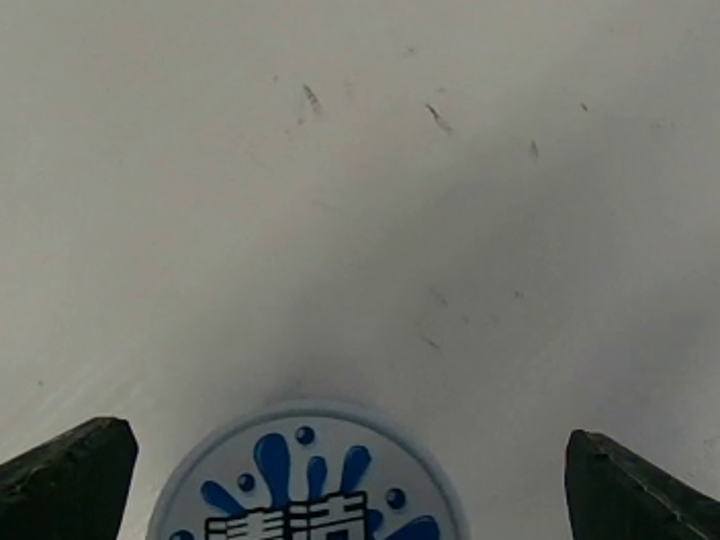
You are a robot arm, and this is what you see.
Give me the range from the camera to the spot at pixel column 105, row 467. 0.138m
How far does the camera sit from the spot at pixel column 428, row 336? 0.226m
Compare the spot at pixel column 622, row 410 with the spot at pixel column 577, row 500: which one is closer to the camera? The spot at pixel column 577, row 500
what is distance of the spot at pixel column 356, row 209 to the camera 0.232m
